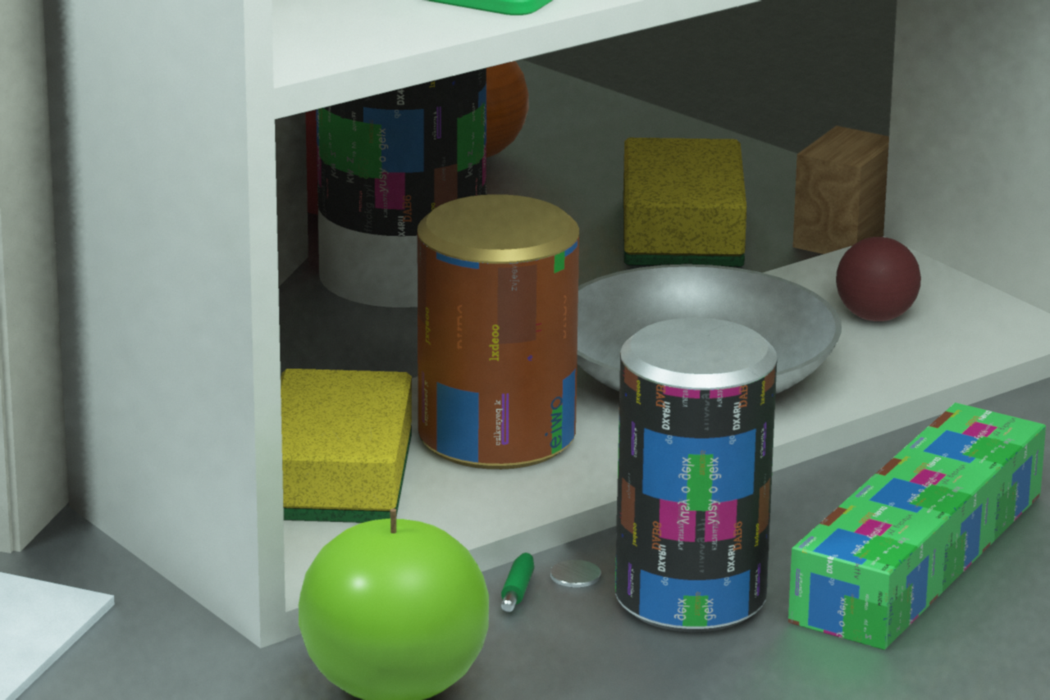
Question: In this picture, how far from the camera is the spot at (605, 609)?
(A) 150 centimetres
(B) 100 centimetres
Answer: A

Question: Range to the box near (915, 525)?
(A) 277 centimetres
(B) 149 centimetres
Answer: B

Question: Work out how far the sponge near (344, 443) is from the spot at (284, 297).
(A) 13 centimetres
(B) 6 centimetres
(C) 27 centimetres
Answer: C

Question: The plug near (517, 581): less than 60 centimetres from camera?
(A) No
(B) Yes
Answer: A

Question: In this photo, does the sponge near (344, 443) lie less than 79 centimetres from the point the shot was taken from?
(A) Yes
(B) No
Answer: B

